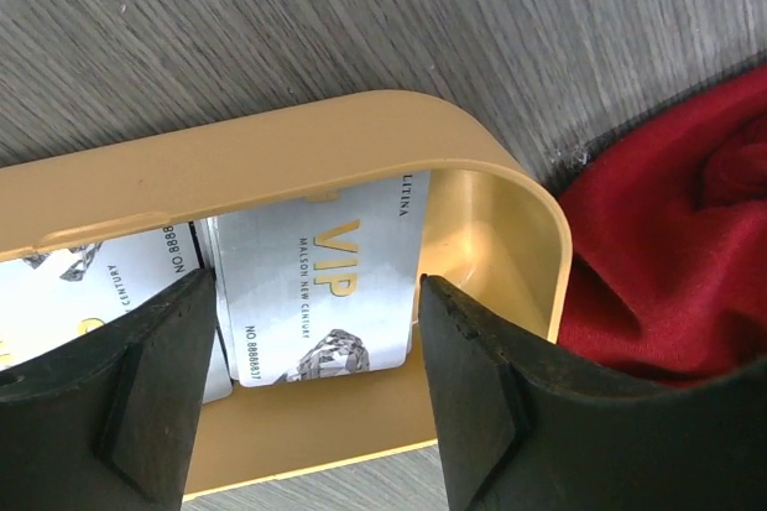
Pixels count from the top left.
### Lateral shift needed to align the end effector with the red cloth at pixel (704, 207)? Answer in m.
Right 0.11 m

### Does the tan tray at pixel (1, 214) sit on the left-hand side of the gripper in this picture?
Yes

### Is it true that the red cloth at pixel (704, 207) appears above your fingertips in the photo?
Yes

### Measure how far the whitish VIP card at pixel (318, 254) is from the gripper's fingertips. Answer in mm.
About 12 mm

